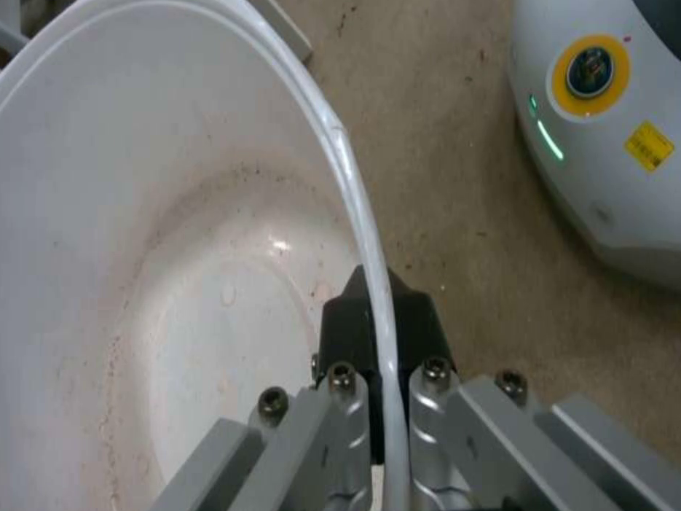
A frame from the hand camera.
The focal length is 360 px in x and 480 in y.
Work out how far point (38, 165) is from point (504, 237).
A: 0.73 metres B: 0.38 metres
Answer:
A: 0.73 metres
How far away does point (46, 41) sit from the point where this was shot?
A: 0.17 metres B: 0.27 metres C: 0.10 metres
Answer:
A: 0.17 metres
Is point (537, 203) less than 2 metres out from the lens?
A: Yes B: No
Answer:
A: Yes
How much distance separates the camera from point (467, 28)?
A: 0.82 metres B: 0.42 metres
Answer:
A: 0.82 metres
